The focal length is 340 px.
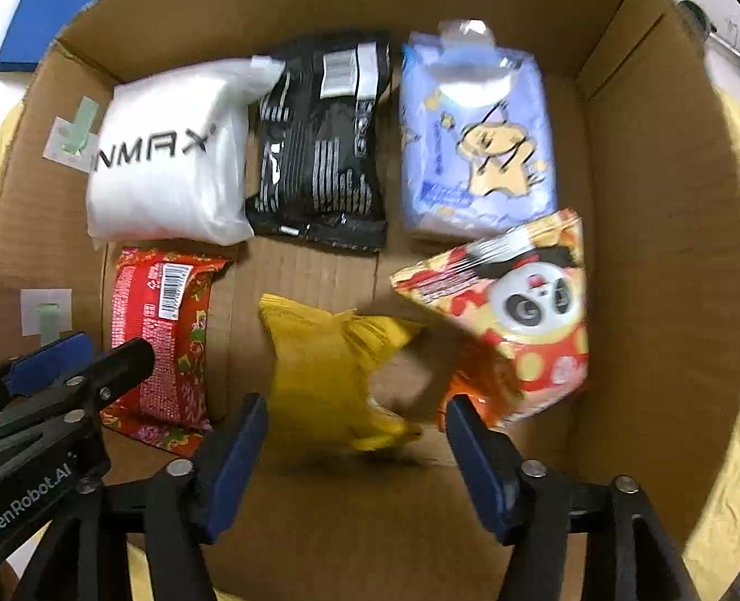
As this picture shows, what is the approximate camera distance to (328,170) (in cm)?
14.9

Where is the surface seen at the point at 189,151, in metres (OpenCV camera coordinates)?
(-0.077, -0.066, 0.123)

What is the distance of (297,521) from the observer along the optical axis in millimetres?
114

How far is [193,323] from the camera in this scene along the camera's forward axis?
0.522ft

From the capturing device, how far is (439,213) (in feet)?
0.421

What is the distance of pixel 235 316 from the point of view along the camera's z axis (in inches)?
6.93

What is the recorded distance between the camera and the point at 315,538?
105 mm

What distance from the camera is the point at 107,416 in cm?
15.0

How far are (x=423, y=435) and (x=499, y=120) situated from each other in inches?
6.06

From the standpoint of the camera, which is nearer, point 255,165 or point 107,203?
point 107,203

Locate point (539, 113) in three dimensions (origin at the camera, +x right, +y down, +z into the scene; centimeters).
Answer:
(7.8, -8.6, 12.4)

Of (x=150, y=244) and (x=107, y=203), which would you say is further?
(x=150, y=244)

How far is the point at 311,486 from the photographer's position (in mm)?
143

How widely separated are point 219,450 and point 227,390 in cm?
10.9

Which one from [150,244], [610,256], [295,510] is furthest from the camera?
[150,244]

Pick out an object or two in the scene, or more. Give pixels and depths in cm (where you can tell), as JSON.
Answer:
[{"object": "crumpled yellow bag", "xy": [324, 372], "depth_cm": 14.3}, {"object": "black pack", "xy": [322, 146], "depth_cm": 15.0}, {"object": "panda snack bag", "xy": [513, 317], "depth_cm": 11.2}, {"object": "white pack", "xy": [170, 163], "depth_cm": 12.3}, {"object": "open cardboard box", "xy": [661, 280]}, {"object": "red snack pack", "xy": [158, 335], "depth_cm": 14.6}]

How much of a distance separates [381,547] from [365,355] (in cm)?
8.2

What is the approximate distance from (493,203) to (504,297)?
0.130ft
